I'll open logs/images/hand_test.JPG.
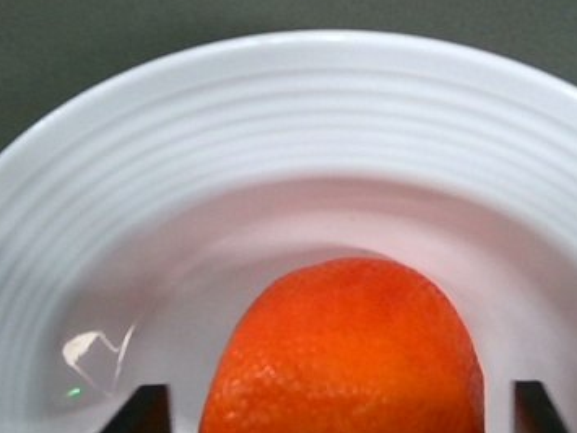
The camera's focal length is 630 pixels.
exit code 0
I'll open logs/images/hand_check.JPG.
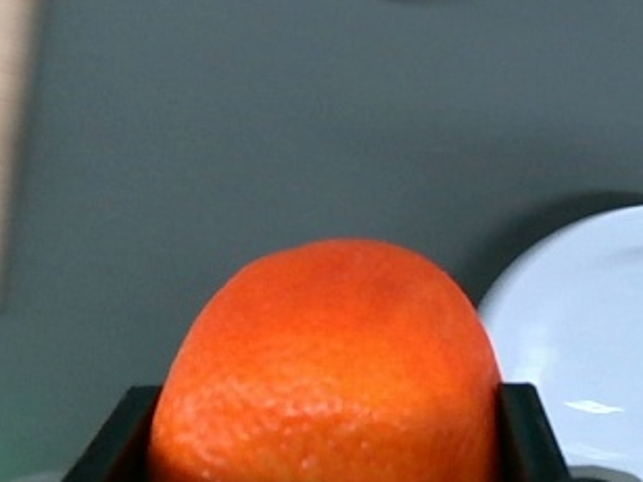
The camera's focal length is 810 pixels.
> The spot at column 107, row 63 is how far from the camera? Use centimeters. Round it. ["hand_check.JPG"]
47
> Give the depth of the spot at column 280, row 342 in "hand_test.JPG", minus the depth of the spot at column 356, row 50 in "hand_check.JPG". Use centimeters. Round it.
-33
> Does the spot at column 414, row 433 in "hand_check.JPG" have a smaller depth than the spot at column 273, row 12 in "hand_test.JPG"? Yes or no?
yes
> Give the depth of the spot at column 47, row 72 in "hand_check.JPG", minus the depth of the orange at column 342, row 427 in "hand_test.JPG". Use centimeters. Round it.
35
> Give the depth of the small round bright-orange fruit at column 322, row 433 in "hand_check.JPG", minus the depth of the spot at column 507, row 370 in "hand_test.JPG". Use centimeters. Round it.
-3
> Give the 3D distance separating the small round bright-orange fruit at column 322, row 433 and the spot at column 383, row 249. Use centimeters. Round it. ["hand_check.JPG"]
5
